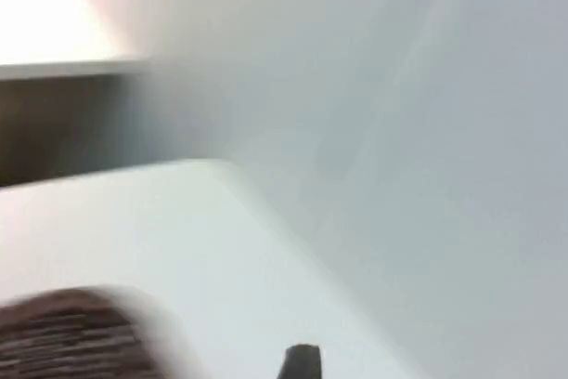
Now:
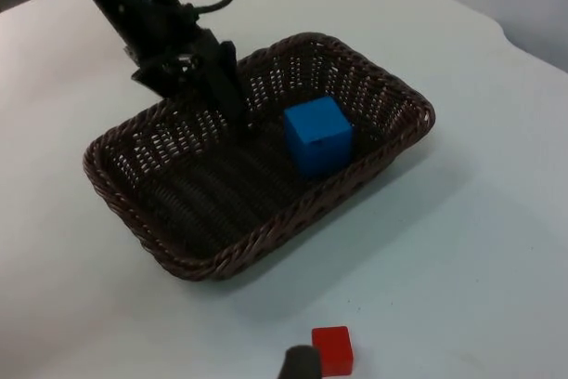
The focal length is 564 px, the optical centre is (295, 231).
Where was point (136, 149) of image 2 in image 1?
out of view
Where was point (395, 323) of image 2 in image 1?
out of view
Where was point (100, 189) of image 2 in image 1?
out of view
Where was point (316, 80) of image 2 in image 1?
out of view
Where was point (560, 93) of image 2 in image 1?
out of view
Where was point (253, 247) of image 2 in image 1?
out of view
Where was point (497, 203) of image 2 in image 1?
out of view
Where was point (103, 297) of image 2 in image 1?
out of view
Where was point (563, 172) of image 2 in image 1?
out of view
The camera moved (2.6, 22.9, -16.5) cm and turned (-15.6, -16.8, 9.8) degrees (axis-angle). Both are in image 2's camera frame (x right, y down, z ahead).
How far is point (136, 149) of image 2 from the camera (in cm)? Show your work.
Same point in image 1: out of view, so can't triangulate
Depth ≈ 54.0 cm
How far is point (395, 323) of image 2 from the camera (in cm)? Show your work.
Same point in image 1: out of view, so can't triangulate
Depth ≈ 47.0 cm
